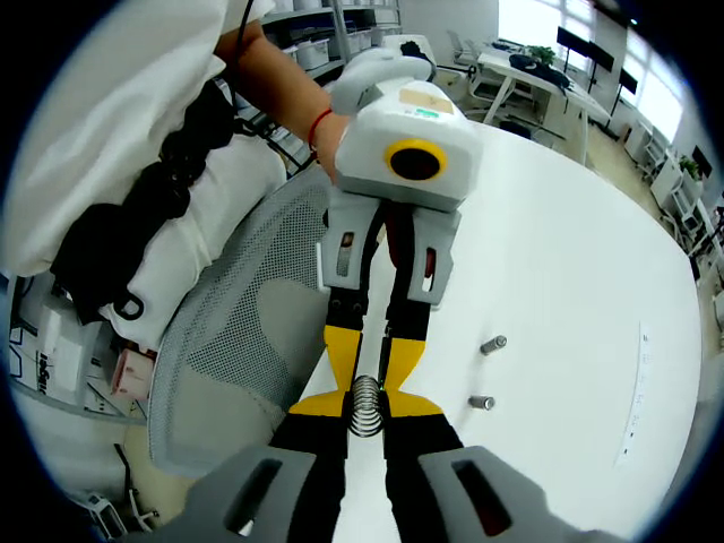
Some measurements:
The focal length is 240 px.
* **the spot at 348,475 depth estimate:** 233 mm.
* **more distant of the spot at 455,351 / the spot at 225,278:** The spot at 455,351.
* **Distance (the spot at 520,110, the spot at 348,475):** 3307 mm.
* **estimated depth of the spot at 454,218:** 144 mm.
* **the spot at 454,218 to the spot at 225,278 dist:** 248 mm.
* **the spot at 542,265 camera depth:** 324 mm.
